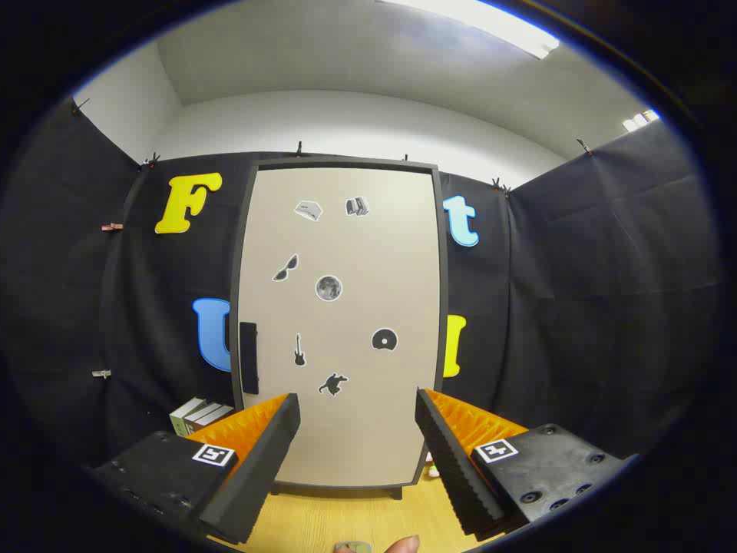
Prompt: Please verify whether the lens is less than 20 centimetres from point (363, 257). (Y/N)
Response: N

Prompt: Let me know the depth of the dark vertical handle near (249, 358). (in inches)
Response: 14.4

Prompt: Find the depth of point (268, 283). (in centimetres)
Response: 40.0

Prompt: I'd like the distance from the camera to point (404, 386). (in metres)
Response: 0.382

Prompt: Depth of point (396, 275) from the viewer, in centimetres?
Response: 41.7

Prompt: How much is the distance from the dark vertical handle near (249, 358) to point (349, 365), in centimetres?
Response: 16.8

